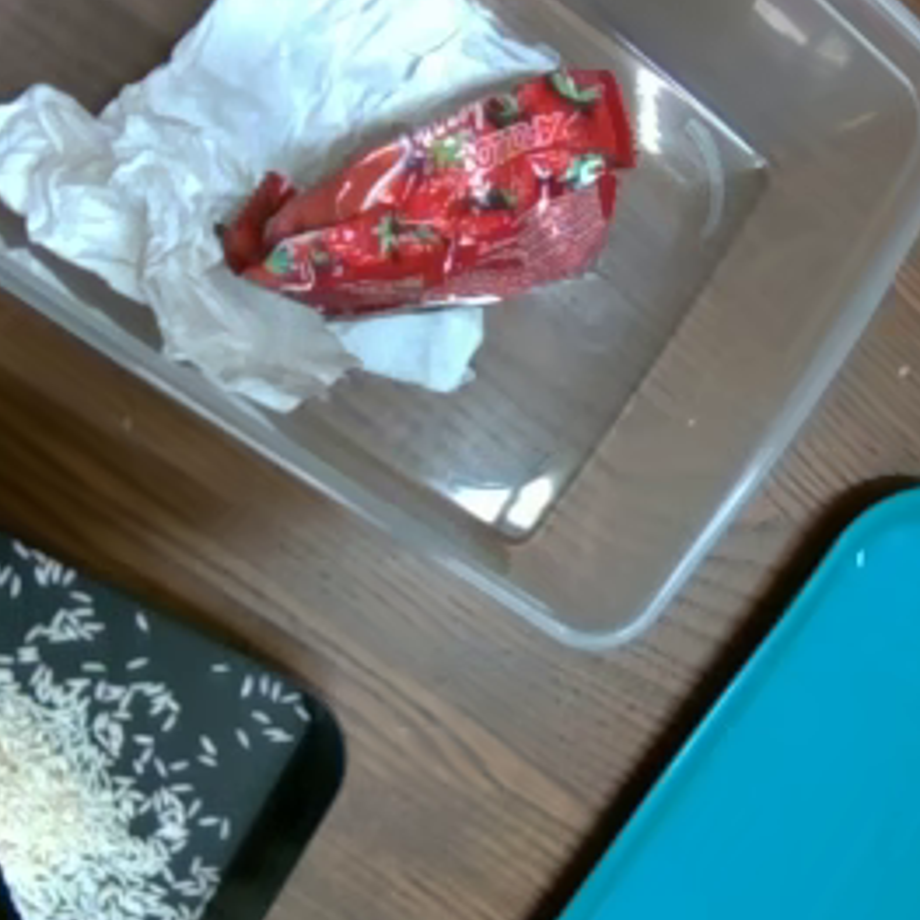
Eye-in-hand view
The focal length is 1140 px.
I need the width of the red wrapper located at <463, 218>.
about 49 mm
Please estimate the real-world length of the red wrapper located at <463, 218>, taking its longest visible dimension.
about 111 mm
Quick one: the black tray located at <267, 785> or the red wrapper located at <463, 218>, which is farther out from the camera?
the black tray
